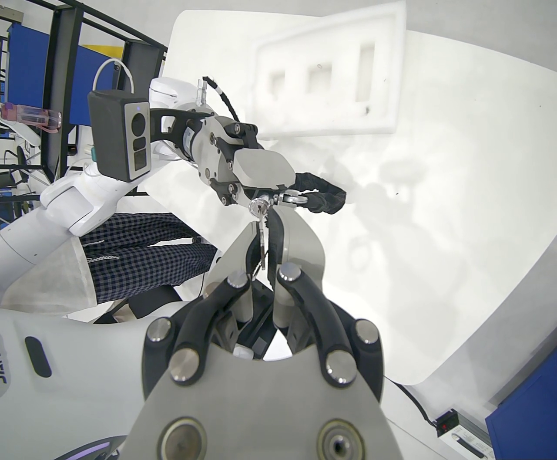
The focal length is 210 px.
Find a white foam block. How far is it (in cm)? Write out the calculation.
Location: (329, 76)
Opposite edges: (324, 17), (329, 134)
Span in pixels = √((329 − 324)² + (134 − 17)²) = 117 px
Real span ≈ 22.3 cm
Depth = focal length × real span / span in pixels = 210 × 22.3 / 117 = 40.0 cm
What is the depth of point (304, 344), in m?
0.074
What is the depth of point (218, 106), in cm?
56.0
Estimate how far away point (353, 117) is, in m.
0.370
